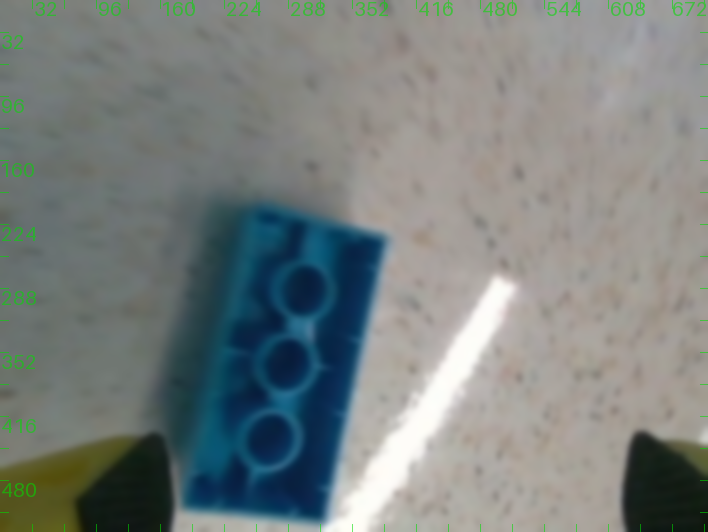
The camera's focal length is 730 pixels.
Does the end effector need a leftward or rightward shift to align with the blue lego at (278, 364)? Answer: left
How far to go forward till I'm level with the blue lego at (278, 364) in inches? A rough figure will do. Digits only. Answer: 2
